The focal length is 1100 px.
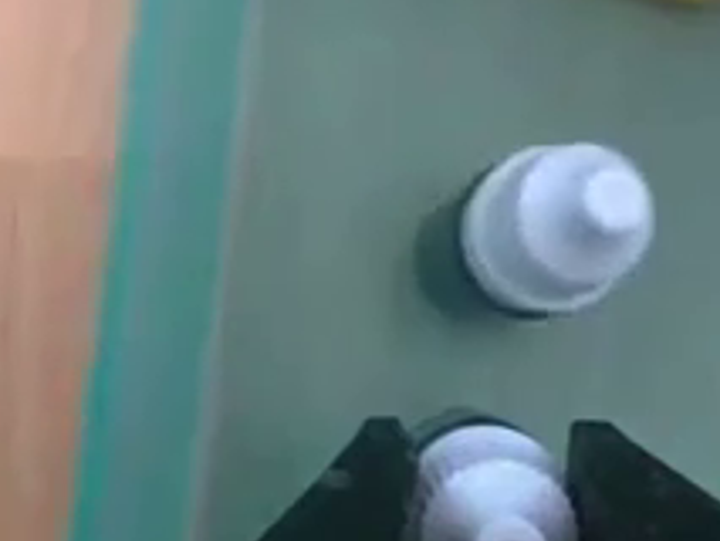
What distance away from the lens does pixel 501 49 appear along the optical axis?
0.15m

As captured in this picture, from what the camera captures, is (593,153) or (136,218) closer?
(593,153)

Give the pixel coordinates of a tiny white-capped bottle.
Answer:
[495, 529]

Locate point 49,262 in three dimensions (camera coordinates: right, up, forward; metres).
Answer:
(-0.039, 0.001, 0.140)

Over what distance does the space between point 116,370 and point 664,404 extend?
73 mm

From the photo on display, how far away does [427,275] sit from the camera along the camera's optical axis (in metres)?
0.15

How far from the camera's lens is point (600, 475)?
0.09 m

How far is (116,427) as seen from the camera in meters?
0.14

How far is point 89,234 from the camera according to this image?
141 millimetres

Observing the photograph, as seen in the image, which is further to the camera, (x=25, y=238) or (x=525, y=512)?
(x=25, y=238)

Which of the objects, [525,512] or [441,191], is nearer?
[525,512]

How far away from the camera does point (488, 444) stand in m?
0.11

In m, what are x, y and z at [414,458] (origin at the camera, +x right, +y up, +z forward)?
(0.005, -0.018, 0.107)

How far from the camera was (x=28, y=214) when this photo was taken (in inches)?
5.54

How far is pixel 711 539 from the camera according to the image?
8.0 centimetres

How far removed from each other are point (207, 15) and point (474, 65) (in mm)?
36

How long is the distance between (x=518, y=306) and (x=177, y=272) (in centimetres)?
4.6
